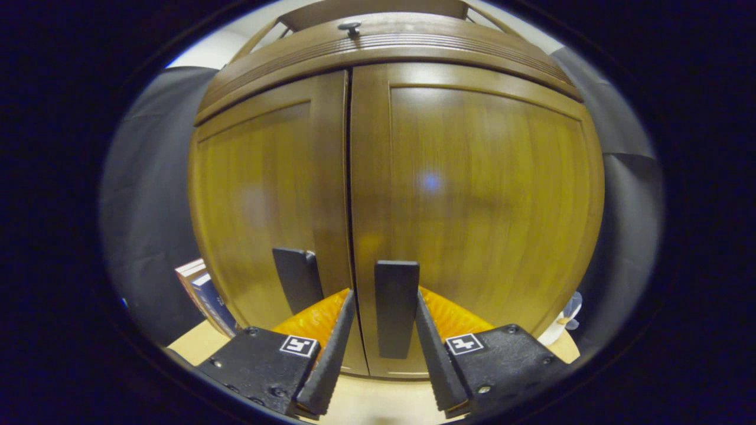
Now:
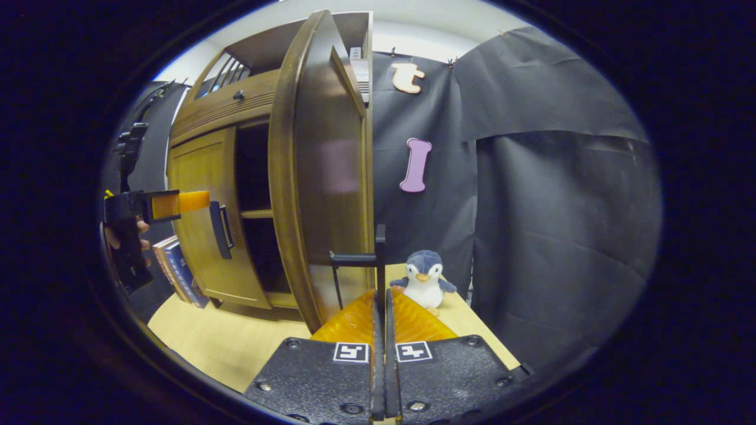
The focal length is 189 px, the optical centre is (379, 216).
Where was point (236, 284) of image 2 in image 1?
hidden
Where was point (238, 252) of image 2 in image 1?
hidden
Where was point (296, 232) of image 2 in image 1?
moved
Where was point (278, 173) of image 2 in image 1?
moved
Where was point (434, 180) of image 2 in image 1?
hidden
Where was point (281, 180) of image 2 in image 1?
moved
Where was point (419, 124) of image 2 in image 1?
hidden
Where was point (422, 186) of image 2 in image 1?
hidden
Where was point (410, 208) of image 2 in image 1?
hidden
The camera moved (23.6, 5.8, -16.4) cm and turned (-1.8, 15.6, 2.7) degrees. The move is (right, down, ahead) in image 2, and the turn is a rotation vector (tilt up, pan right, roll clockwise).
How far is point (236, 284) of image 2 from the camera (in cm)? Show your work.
Same point in image 1: hidden, so can't triangulate
Depth ≈ 37.3 cm
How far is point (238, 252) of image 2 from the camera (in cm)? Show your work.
Same point in image 1: hidden, so can't triangulate
Depth ≈ 35.0 cm
